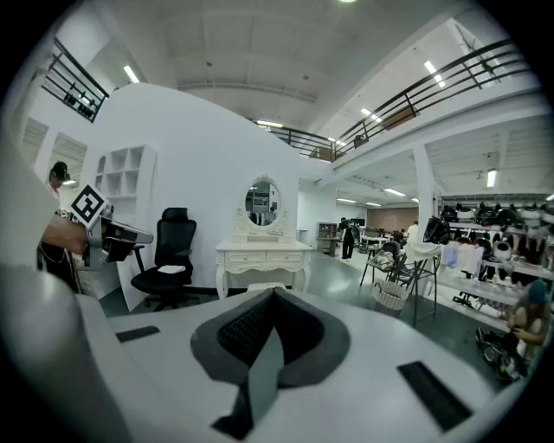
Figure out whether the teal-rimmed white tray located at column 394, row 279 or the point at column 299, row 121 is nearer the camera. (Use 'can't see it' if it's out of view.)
can't see it
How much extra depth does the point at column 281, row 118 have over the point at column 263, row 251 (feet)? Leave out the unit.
10.7
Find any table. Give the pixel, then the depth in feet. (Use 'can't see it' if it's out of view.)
column 264, row 255, 4.1 ft
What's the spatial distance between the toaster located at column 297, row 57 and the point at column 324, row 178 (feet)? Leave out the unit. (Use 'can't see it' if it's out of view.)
can't see it
